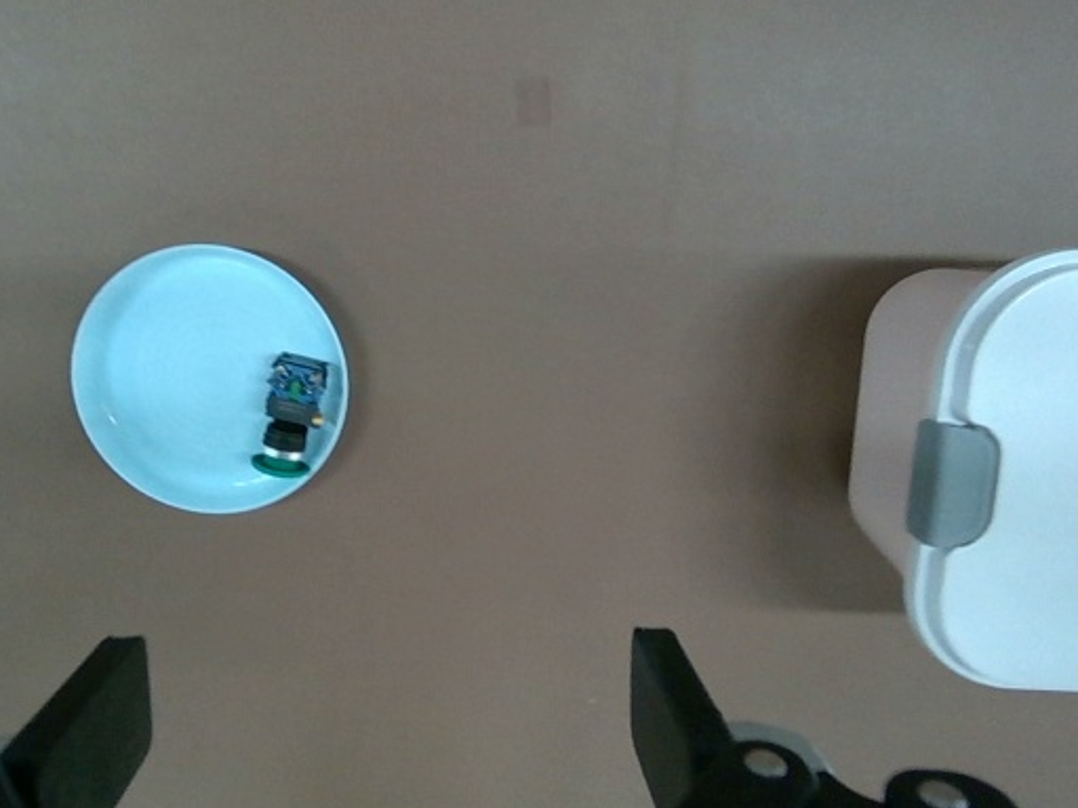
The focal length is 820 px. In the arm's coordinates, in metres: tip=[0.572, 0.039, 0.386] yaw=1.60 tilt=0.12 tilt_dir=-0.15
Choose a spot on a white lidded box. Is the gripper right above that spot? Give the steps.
White lidded box: pixel (1030, 455)
Spot straight below the gripper: (443, 312)
Error right in the image ≈ 0.295 m
Error up in the image ≈ -0.050 m
Image right, in the arm's axes = (cos(yaw), sin(yaw)) = (cos(1.60), sin(1.60)) = (-0.029, 1.000)
Image up, in the arm's axes = (-sin(yaw), cos(yaw)) = (-1.000, -0.029)
Move = error right × image right + error up × image up = 0.295 × (-0.029, 1.000) + (-0.050) × (-1.000, -0.029) = (0.041, 0.296) m
Goal = tip + move = (0.572, 0.039) + (0.041, 0.296) = (0.613, 0.335) m
Length of the move = √(0.041² + 0.296²) = 0.299 m
Lined up (within 0.02 m)? 0.299 ≥ 0.02, so no
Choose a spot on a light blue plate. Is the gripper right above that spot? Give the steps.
Light blue plate: pixel (167, 371)
Spot straight below the gripper: (443, 312)
Error right in the image ≈ -0.190 m
Error up in the image ≈ -0.035 m
Image right, in the arm's axes = (cos(yaw), sin(yaw)) = (cos(1.60), sin(1.60)) = (-0.029, 1.000)
Image up, in the arm's axes = (-sin(yaw), cos(yaw)) = (-1.000, -0.029)
Move = error right × image right + error up × image up = -0.190 × (-0.029, 1.000) + (-0.035) × (-1.000, -0.029) = (0.041, -0.189) m
Goal = tip + move = (0.572, 0.039) + (0.041, -0.189) = (0.613, -0.150) m
Length of the move = √(0.041² + (-0.189)²) = 0.193 m
Lined up (within 0.02 m)? 0.193 ≥ 0.02, so no
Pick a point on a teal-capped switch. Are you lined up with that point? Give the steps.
Teal-capped switch: pixel (291, 411)
Spot straight below the gripper: (443, 312)
Error right in the image ≈ -0.100 m
Error up in the image ≈ -0.057 m
Image right, in the arm's axes = (cos(yaw), sin(yaw)) = (cos(1.60), sin(1.60)) = (-0.029, 1.000)
Image up, in the arm's axes = (-sin(yaw), cos(yaw)) = (-1.000, -0.029)
Move = error right × image right + error up × image up = -0.100 × (-0.029, 1.000) + (-0.057) × (-1.000, -0.029) = (0.060, -0.098) m
Goal = tip + move = (0.572, 0.039) + (0.060, -0.098) = (0.632, -0.059) m
Length of the move = √(0.060² + (-0.098)²) = 0.115 m
Lined up (within 0.02 m)? 0.115 ≥ 0.02, so no
